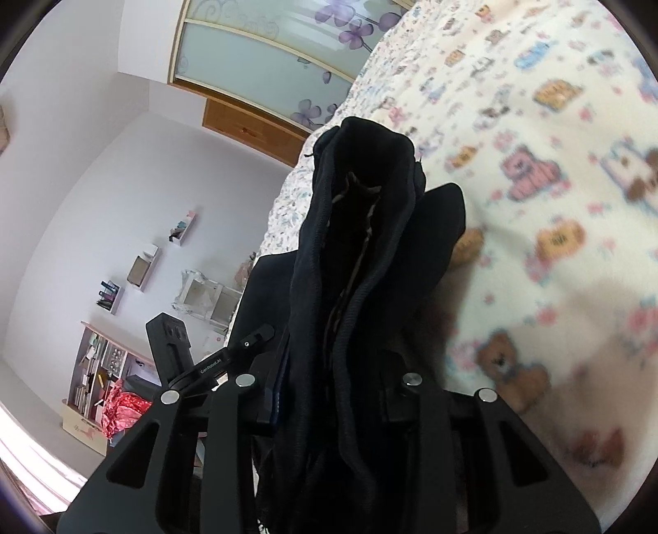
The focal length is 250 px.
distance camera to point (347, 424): 6.8 cm
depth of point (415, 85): 26.8 cm
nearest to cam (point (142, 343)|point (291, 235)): point (291, 235)
